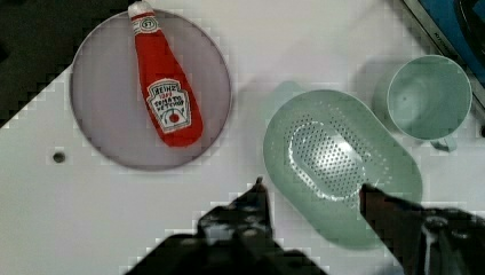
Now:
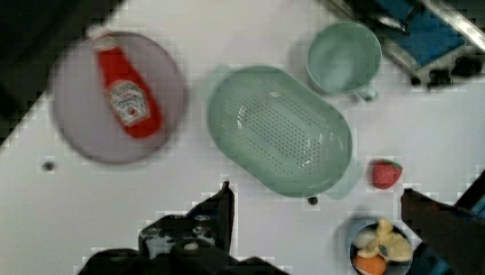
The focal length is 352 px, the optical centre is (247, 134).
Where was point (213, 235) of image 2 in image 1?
on the gripper
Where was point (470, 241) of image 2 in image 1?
on the gripper
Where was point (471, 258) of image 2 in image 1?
on the gripper
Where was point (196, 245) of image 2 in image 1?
on the gripper
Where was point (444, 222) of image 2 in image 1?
on the gripper
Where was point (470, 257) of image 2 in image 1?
on the gripper
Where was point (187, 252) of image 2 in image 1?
on the gripper
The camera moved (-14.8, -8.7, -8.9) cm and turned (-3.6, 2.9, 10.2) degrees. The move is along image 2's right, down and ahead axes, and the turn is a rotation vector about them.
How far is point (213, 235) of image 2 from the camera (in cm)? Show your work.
Same point in image 1: it moves with the camera, so can't triangulate
Depth ≈ 11.1 cm
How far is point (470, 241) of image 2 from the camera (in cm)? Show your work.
Same point in image 1: it moves with the camera, so can't triangulate
Depth ≈ 12.1 cm
